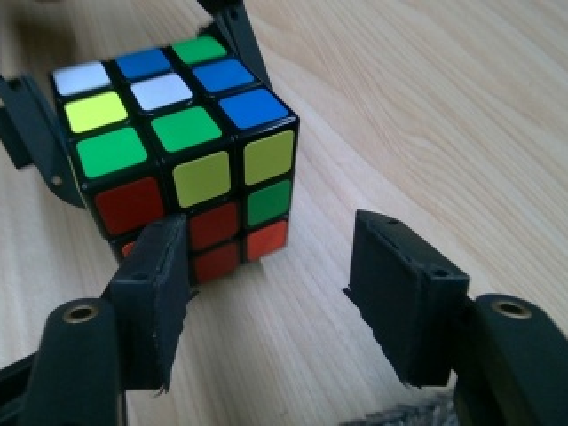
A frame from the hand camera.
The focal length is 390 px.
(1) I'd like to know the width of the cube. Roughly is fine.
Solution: 2 in
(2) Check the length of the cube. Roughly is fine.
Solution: 3 in
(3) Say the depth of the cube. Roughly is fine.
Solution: 3 in
